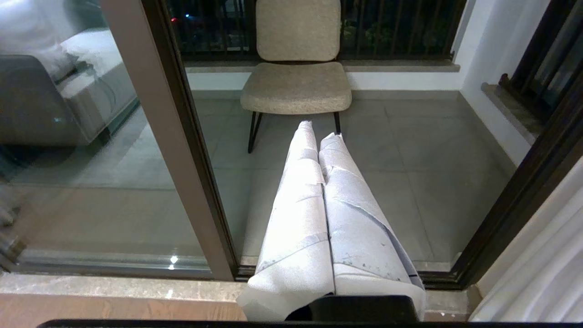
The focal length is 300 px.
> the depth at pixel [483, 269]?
107.7 cm.
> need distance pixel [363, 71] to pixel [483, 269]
164.6 cm.
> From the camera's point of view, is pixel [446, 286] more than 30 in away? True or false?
True.
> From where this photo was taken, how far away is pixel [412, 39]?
219.7 cm.
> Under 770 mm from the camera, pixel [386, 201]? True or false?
False.
